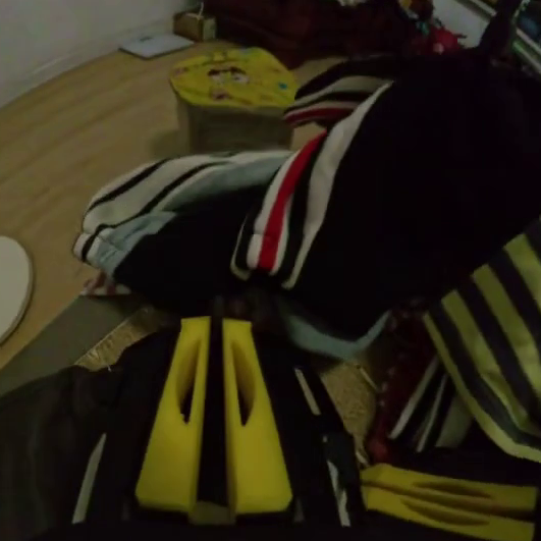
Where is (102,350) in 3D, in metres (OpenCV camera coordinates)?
(-0.196, 0.088, 0.288)

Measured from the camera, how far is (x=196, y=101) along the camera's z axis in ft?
2.940

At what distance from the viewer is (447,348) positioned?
0.242 metres

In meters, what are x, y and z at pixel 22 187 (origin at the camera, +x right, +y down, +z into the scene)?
(-1.223, -0.513, 1.118)

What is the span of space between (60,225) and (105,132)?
2.179ft

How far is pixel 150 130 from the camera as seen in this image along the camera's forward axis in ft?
4.571

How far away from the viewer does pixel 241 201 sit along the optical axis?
12.26 inches

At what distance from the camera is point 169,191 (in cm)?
32.3

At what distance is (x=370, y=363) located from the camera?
33.6 centimetres

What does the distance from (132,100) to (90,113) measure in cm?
27.4

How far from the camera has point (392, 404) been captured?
0.291 m

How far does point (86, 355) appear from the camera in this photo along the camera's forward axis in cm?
28.1

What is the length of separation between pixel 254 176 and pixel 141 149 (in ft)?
4.173

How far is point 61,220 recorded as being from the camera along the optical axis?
3.436ft

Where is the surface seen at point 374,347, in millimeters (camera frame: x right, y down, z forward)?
(132, 90, 341)
